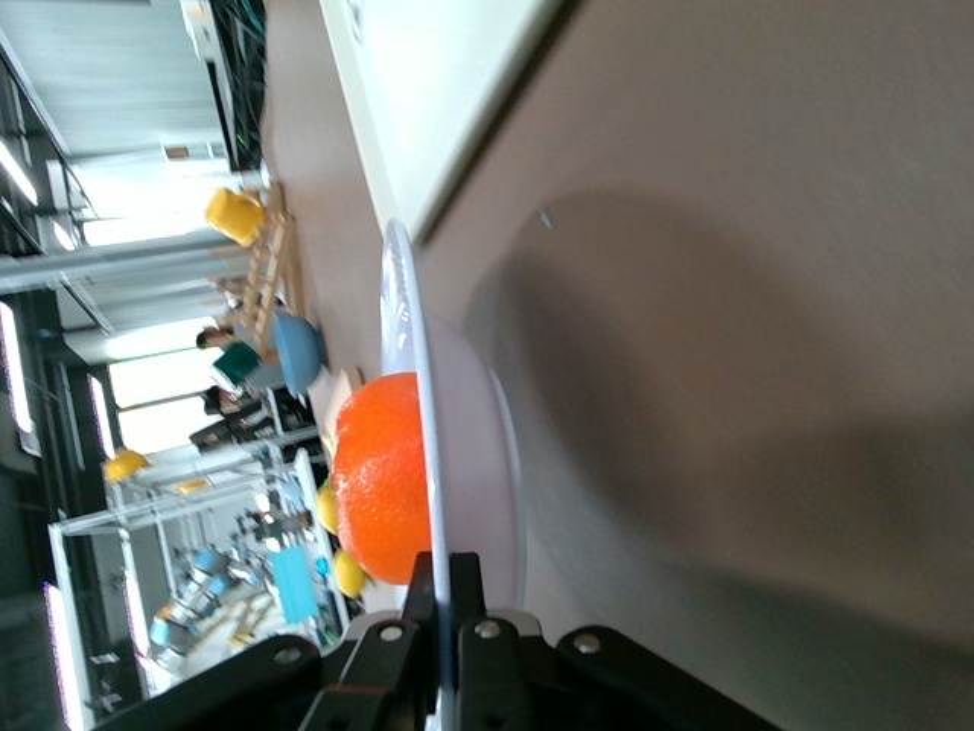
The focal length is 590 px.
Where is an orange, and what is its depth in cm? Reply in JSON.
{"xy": [381, 468], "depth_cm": 18.4}
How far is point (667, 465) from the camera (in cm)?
19.9
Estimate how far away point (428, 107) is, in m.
0.312
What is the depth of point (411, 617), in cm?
12.5
